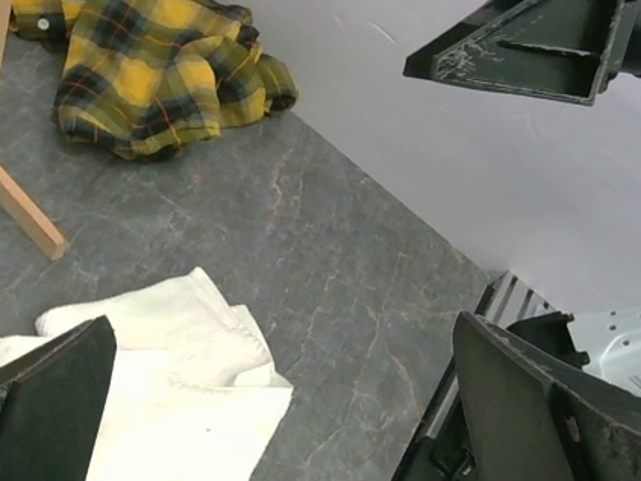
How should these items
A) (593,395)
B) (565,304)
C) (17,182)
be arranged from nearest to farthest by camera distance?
(593,395) < (17,182) < (565,304)

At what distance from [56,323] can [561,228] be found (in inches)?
26.66

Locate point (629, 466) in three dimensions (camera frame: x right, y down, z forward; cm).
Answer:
(3.8, 2.8, 7.3)

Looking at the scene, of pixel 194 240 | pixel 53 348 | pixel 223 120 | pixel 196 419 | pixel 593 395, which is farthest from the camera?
pixel 223 120

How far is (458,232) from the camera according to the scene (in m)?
0.916

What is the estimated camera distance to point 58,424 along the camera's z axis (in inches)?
4.33

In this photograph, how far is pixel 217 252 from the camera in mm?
637

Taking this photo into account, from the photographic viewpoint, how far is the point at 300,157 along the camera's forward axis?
844 millimetres

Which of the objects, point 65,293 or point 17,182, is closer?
point 65,293

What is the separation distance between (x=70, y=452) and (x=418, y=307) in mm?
659

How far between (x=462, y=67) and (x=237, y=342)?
1.116 ft

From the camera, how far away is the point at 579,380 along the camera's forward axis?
0.101 m

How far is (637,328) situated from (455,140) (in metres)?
0.398

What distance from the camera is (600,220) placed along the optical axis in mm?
821

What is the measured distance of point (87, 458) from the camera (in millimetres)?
126

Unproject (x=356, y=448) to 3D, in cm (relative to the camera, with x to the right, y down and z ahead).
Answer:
(3.4, 19.7, 56.0)

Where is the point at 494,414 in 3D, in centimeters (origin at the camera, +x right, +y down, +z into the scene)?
(3.5, 3.5, 12.0)

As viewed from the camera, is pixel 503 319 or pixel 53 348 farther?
pixel 503 319

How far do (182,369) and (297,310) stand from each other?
167 millimetres

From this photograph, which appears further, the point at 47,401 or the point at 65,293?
the point at 65,293

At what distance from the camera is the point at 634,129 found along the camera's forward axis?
2.485 feet

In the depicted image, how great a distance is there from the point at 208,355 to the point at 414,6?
557 millimetres

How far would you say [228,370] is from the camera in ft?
1.729
